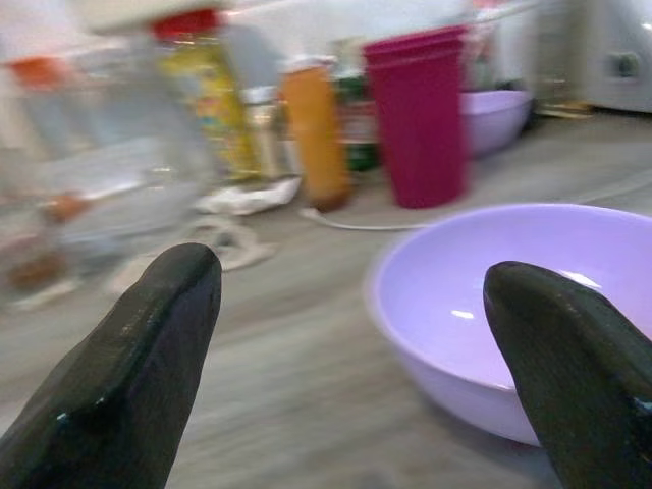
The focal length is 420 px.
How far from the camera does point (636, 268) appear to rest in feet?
0.636

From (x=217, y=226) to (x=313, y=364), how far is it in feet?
0.738

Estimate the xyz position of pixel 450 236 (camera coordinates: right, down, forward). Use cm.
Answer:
(7.1, -0.5, 24.0)

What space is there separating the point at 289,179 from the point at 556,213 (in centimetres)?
36.6

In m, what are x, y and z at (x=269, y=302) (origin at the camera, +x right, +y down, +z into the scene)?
(-0.046, 0.044, 0.324)

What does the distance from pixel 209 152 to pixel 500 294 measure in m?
0.594

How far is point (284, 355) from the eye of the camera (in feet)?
0.872

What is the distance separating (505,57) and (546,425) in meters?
0.638

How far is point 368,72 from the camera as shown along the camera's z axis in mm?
384

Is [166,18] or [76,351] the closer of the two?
[76,351]

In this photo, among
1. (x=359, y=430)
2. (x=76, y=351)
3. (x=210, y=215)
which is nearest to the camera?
(x=76, y=351)

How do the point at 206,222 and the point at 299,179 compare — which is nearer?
the point at 206,222

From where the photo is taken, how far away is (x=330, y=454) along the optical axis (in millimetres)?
195

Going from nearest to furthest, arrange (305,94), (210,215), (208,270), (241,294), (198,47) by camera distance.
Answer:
(208,270) → (241,294) → (305,94) → (210,215) → (198,47)

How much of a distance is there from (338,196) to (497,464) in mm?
326

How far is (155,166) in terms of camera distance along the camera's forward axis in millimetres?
617

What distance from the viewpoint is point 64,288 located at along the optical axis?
431mm

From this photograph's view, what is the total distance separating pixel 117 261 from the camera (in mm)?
445

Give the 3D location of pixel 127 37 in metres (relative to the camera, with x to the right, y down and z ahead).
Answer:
(-0.276, -0.287, 0.571)

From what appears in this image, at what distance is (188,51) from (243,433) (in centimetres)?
51.3

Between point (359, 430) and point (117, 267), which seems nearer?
point (359, 430)

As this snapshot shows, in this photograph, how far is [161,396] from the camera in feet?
0.224

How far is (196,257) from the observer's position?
0.090 m
